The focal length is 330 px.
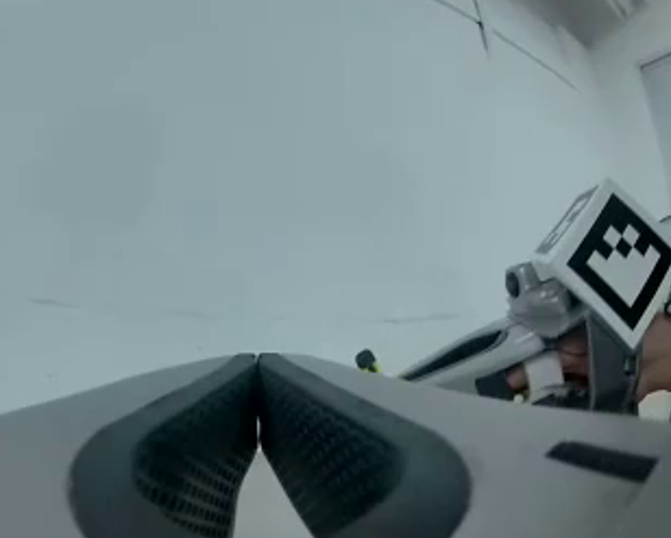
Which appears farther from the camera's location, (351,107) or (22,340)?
(351,107)

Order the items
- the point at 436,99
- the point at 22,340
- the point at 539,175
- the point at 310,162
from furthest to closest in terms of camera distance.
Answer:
1. the point at 539,175
2. the point at 436,99
3. the point at 310,162
4. the point at 22,340

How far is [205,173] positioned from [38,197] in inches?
12.58

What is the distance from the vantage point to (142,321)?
523mm

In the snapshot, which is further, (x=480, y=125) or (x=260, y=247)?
(x=480, y=125)

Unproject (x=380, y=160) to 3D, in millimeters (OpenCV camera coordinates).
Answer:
(113, -255, 764)

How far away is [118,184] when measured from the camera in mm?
486

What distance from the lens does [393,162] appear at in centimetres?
78.3

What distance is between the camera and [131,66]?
0.47 m

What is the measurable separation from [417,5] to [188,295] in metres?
1.08

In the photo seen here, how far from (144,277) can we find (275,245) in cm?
25.8

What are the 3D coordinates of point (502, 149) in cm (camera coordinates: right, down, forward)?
(56.0, -36.6, 101.5)

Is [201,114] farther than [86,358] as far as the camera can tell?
Yes

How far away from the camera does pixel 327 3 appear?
68.7 cm

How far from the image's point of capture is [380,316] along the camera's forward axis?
771mm

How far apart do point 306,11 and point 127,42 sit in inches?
17.60

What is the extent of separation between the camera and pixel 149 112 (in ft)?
1.65

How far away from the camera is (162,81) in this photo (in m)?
0.51

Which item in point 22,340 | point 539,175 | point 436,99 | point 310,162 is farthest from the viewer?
point 539,175

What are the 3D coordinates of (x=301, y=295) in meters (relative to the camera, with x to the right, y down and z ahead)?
(-0.067, 0.054, 0.674)

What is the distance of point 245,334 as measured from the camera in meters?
0.62

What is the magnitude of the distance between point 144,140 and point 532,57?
1.56 m

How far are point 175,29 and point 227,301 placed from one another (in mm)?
584
